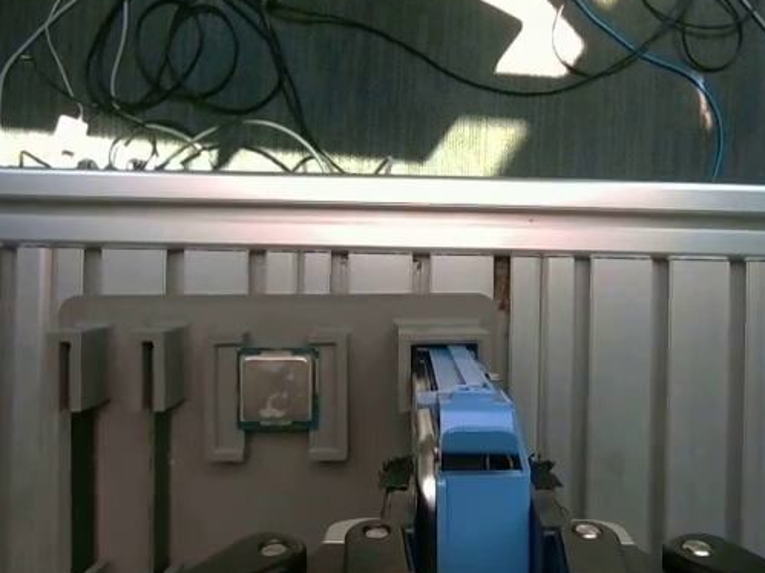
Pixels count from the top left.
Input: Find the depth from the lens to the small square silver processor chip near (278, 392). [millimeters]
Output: Around 272 mm
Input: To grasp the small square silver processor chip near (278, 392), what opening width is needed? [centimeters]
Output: Around 3.5 cm
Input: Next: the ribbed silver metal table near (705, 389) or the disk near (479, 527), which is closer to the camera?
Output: The disk
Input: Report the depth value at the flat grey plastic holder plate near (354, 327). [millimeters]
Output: Around 283 mm
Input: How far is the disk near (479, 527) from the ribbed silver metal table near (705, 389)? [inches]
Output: Around 8.4 in
